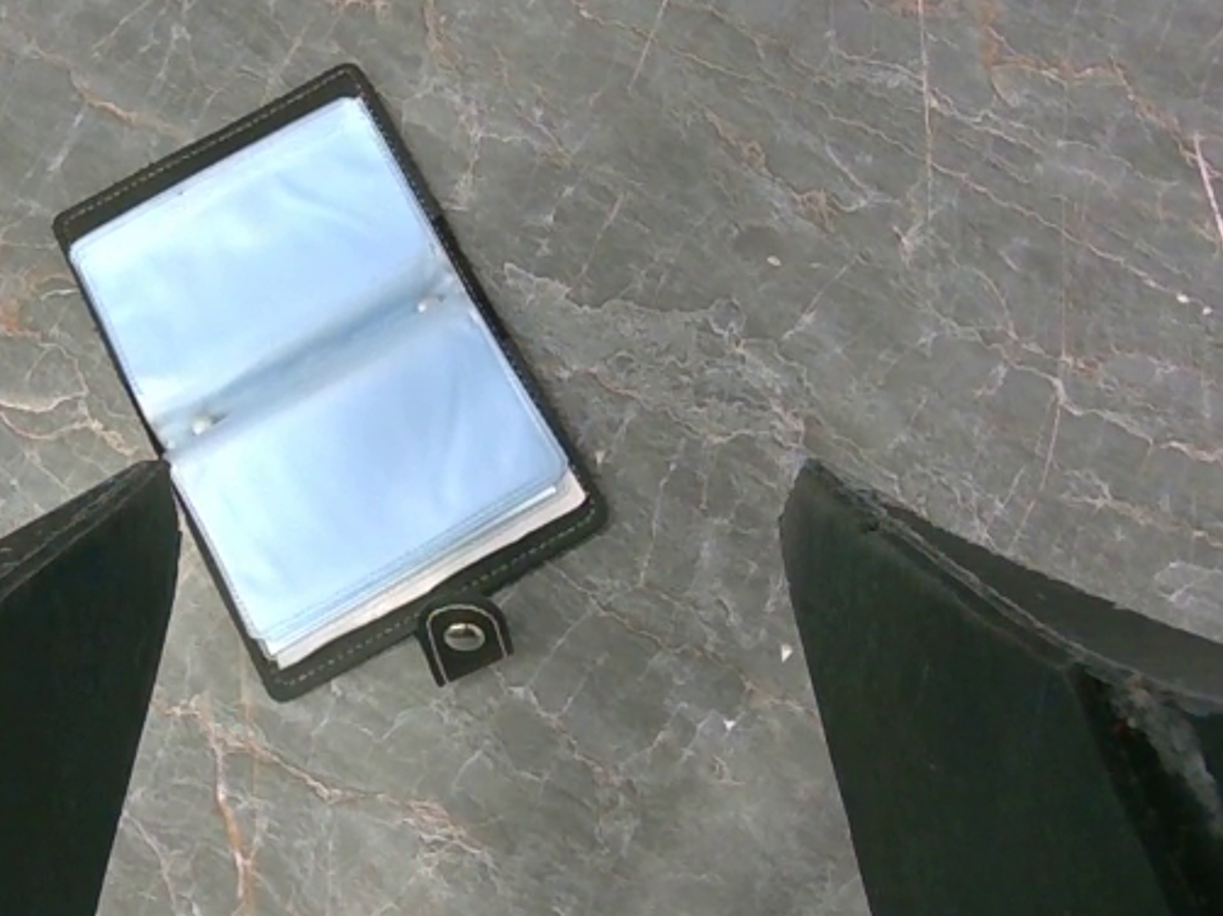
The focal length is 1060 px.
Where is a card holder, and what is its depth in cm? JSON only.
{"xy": [383, 481], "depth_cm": 28.8}
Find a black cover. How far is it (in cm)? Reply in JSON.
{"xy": [339, 84], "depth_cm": 31.9}
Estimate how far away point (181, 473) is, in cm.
29.3
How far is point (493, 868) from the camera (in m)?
0.275
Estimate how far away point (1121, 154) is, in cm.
30.5
